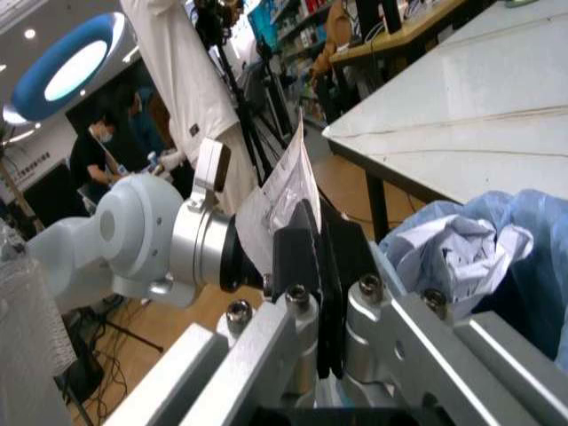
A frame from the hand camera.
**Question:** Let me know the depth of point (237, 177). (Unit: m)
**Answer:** Estimated at 1.369 metres.

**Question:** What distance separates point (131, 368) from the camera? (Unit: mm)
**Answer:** Maybe 1981 millimetres.

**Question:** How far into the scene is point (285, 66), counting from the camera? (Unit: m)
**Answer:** Roughly 4.532 metres.

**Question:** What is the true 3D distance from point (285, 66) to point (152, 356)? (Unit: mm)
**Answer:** Roughly 3696 millimetres.

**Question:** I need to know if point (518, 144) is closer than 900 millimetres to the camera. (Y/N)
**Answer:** Y

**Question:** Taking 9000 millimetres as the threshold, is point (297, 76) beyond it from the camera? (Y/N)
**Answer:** N

